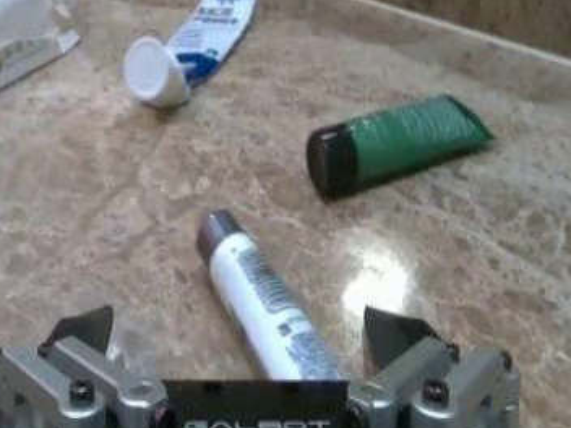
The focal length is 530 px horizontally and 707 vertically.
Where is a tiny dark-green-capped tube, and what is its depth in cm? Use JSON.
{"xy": [364, 151], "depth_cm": 26.1}
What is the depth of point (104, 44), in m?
0.401
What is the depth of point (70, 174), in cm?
29.8
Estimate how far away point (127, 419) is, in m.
0.120
